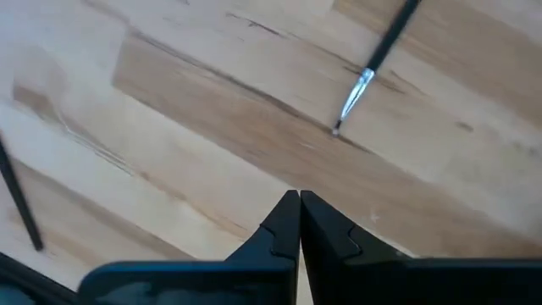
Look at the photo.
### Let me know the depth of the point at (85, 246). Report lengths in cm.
21.7 cm.

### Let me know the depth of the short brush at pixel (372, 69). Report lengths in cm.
14.9 cm.

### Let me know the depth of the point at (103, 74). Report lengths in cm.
17.4 cm.

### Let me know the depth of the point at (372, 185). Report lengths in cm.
16.8 cm.

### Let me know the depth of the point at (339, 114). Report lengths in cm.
15.9 cm.

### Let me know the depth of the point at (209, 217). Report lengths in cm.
19.2 cm.

